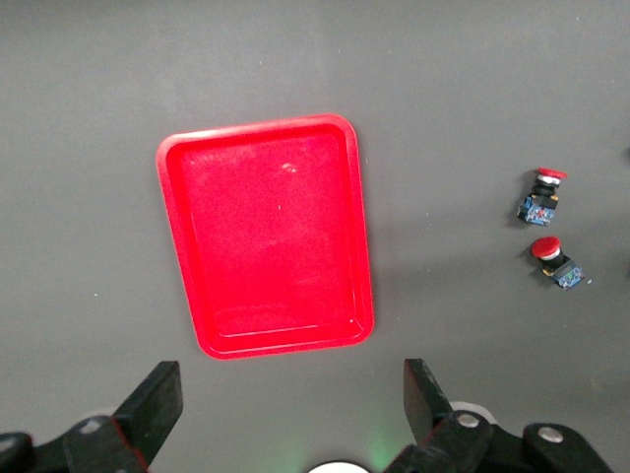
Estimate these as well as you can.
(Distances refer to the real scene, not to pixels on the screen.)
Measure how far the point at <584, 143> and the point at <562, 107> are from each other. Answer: 2.4 in.
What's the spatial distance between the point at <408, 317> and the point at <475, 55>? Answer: 15.0 in.
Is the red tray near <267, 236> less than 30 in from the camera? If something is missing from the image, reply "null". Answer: Yes.
